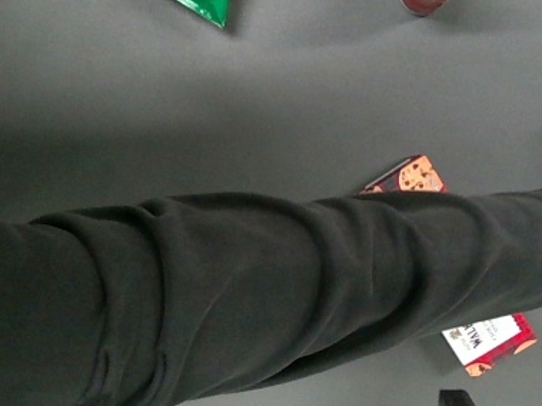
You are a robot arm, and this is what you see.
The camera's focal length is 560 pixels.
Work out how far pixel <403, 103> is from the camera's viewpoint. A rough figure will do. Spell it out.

Twenty-two inches.

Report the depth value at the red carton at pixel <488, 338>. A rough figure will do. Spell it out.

Twenty-two inches.

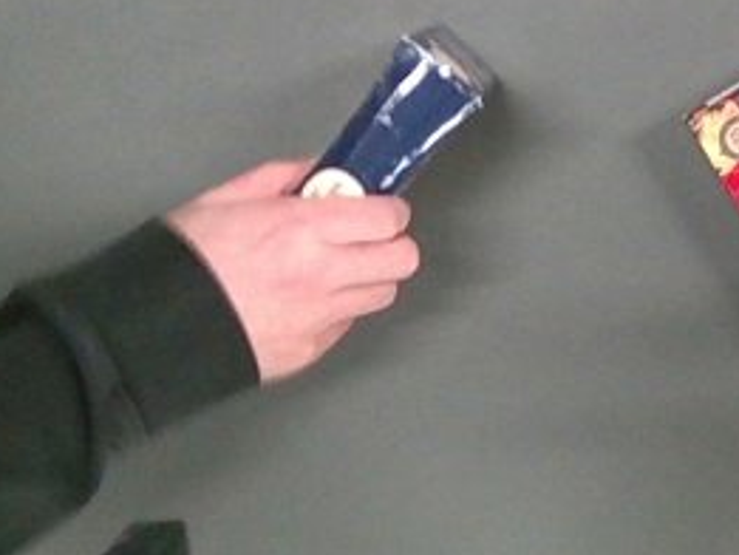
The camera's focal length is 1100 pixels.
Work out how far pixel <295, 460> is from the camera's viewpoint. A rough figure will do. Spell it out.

Twenty-six inches.

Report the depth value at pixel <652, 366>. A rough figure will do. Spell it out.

Twenty-four inches.

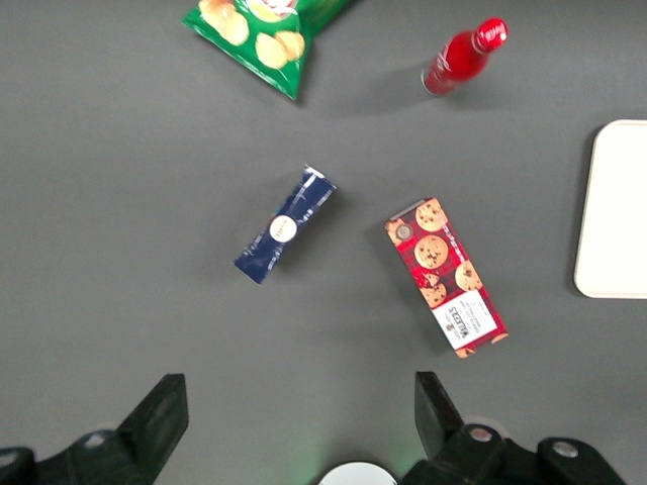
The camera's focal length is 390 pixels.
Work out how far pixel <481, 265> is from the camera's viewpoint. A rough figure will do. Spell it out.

Twenty-three inches.

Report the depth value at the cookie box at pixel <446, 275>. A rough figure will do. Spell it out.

Twenty-one inches.

